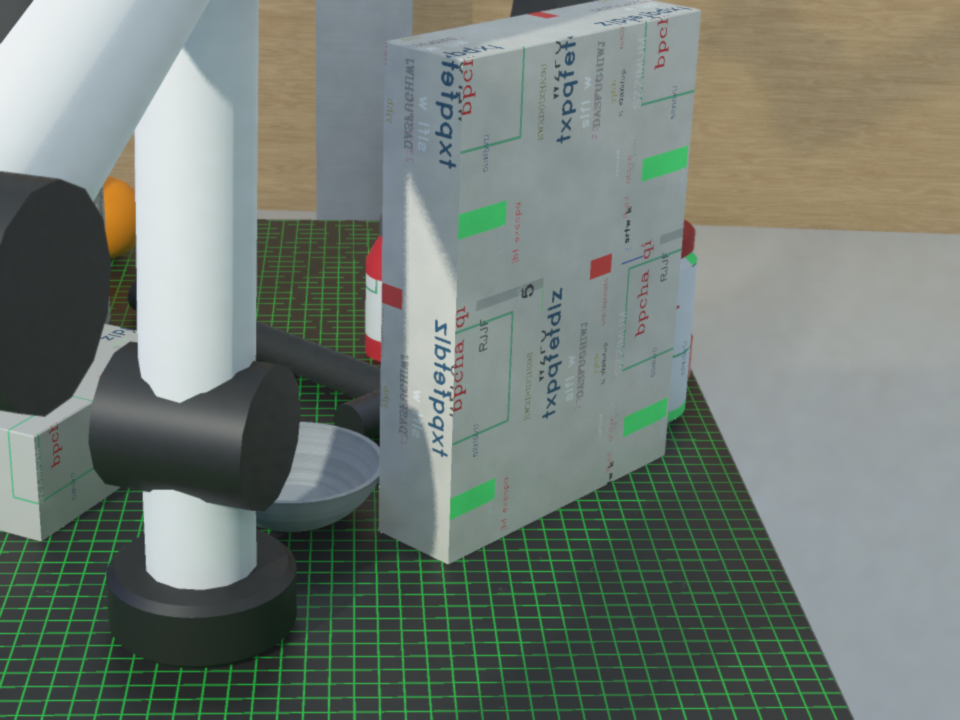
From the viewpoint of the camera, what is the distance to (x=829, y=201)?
3.70 meters

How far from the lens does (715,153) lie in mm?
3663

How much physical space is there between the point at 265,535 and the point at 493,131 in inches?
9.42

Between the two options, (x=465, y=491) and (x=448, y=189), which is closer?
(x=448, y=189)

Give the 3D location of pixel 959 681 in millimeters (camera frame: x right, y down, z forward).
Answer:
(581, 390, 2092)

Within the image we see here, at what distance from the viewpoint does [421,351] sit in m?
0.91

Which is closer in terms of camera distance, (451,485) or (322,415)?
(451,485)

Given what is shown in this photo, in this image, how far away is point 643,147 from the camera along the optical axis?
38.19 inches

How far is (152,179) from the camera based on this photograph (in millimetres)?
776

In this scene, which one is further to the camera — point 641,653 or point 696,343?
point 696,343

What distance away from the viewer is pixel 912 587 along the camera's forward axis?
230.1 centimetres

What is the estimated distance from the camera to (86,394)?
0.98 meters

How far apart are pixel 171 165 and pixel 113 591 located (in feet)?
0.72

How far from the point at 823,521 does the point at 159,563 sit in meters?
1.75

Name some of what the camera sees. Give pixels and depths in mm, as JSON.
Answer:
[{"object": "box", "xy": [529, 263], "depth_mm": 922}]

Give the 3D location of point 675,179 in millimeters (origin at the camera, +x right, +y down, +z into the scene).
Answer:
(114, -105, 1003)

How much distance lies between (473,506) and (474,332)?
104 mm

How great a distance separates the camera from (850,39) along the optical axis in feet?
11.70
